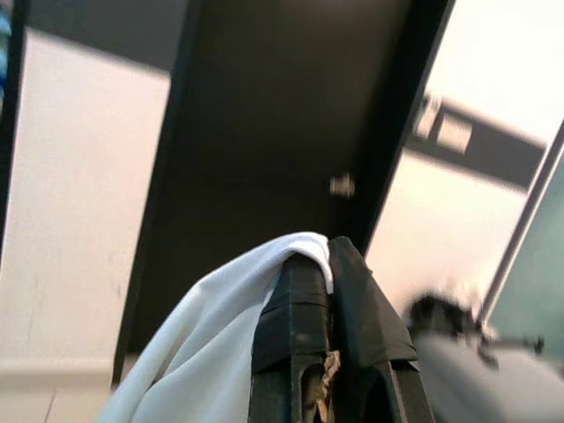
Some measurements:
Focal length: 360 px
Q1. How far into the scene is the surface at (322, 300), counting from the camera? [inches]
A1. 2.9 inches

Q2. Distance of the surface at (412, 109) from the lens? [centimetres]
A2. 118.0 centimetres

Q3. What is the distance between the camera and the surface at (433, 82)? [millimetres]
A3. 1184 millimetres

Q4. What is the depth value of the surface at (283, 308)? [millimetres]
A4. 72 millimetres

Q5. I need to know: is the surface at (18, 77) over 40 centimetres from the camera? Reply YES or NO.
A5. YES

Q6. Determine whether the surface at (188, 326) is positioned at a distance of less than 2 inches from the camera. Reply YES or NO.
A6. NO

